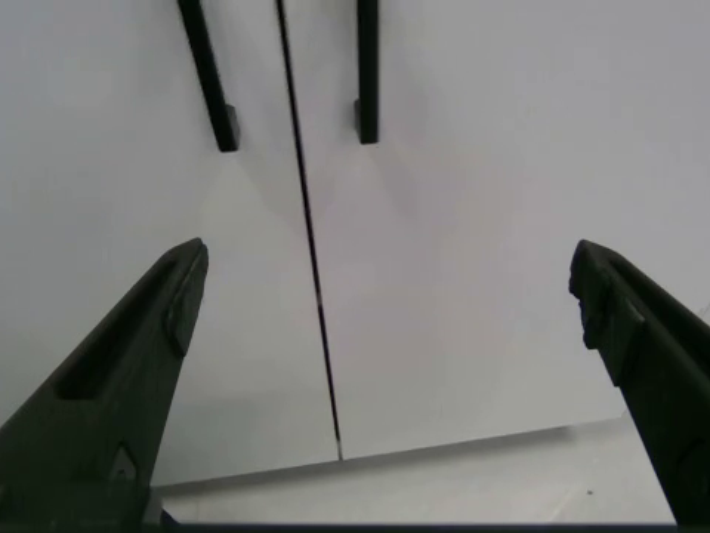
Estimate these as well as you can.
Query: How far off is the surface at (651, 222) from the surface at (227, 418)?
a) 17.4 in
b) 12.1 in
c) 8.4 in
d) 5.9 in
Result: a
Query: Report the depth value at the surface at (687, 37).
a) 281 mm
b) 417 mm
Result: a
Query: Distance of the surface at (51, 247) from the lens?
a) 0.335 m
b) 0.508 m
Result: a
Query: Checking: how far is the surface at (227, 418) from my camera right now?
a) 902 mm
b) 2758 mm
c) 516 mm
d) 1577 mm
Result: c
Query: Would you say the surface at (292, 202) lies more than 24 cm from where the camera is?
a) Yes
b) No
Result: a
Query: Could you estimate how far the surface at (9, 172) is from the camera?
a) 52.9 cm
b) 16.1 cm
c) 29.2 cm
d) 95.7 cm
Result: c
